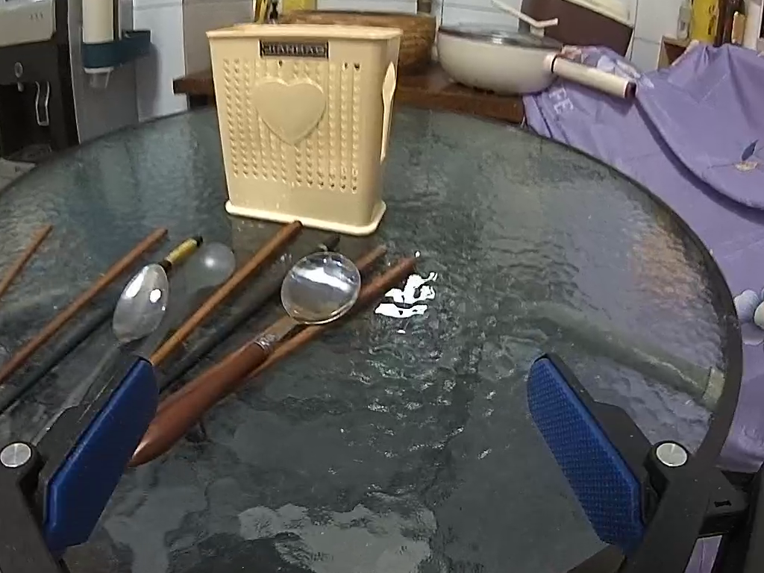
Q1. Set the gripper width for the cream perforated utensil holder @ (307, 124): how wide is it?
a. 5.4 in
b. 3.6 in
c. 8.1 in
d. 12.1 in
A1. a

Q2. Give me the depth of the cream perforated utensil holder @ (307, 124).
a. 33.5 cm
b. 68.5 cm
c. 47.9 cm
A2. a

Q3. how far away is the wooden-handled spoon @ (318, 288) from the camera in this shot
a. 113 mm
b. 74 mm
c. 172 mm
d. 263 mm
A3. d

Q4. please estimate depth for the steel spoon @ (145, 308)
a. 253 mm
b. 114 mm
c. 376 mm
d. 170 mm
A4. a

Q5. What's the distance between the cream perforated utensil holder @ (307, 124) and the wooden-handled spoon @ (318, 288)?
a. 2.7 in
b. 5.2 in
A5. b

